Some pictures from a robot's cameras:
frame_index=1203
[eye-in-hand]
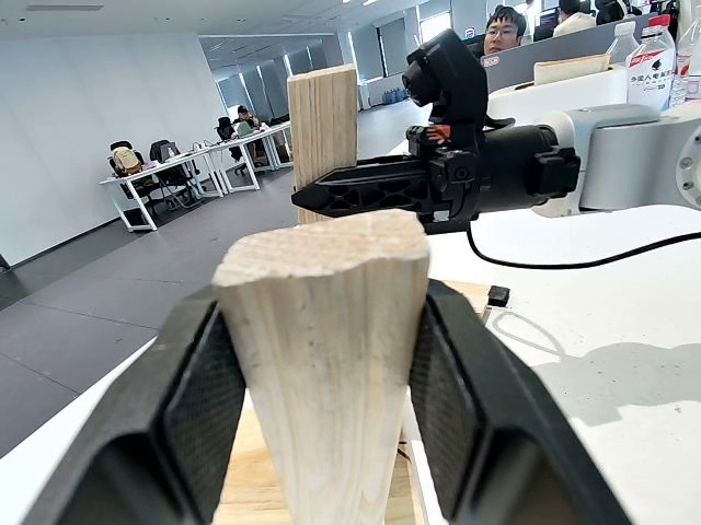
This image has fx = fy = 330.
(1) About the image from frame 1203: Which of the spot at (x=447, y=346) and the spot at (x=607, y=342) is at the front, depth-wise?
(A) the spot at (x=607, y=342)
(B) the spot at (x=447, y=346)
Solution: (B)
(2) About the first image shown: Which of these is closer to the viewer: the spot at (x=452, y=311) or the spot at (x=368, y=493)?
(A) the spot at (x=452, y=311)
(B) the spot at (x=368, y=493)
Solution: (A)
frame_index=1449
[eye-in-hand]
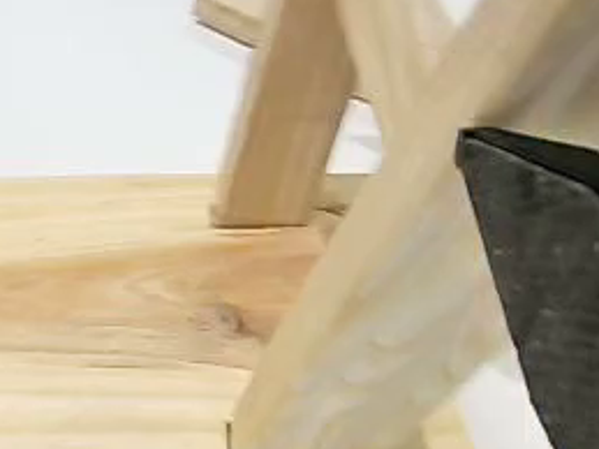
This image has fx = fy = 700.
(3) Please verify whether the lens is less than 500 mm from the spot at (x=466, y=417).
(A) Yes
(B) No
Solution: (A)
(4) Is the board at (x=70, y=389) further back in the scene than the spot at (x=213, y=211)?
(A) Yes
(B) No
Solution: (B)
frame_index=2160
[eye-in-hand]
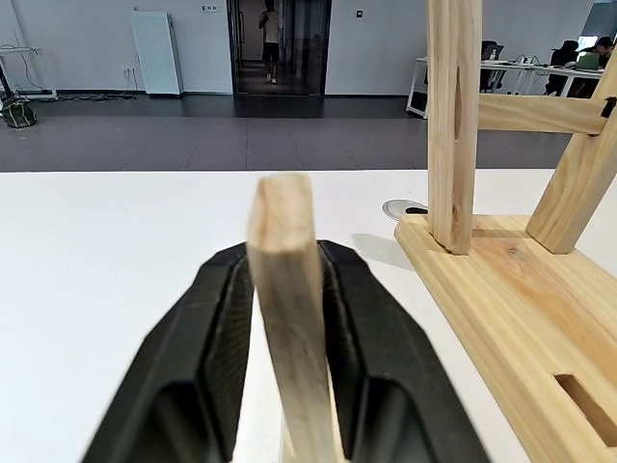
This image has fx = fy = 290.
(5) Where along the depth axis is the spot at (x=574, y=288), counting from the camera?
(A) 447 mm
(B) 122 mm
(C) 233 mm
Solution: (C)
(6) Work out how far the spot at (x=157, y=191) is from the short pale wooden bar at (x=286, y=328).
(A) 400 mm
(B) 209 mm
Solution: (A)
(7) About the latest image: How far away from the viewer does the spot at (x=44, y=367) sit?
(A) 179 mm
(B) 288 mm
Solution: (A)
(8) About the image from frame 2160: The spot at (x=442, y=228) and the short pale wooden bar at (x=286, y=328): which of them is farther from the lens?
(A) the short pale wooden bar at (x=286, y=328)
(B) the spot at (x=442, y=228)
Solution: (B)
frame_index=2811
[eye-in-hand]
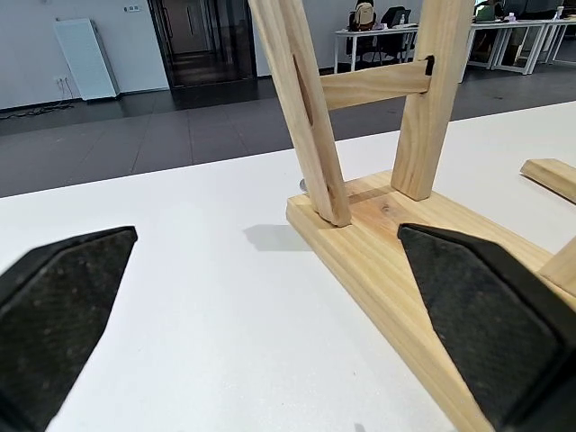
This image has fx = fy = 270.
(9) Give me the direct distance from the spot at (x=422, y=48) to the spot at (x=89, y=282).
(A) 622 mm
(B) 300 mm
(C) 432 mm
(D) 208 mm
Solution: (B)
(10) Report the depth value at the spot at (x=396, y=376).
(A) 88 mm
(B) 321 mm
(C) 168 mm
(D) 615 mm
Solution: (C)
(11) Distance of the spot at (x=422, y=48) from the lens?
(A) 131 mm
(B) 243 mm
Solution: (B)
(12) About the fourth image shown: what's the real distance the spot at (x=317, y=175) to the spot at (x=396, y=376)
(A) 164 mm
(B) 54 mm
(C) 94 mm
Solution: (A)
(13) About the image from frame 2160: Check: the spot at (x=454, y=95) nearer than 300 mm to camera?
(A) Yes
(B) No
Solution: (A)
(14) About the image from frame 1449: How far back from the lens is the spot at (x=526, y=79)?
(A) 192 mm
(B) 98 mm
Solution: (B)
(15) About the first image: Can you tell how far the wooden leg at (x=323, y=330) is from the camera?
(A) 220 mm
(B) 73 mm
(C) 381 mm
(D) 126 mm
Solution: (B)
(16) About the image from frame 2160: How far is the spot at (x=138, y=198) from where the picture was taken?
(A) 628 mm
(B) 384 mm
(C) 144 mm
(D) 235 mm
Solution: (B)
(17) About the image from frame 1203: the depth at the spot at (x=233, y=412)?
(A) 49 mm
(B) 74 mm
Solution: (B)
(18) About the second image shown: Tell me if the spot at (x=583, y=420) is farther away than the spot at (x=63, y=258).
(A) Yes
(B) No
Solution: (B)
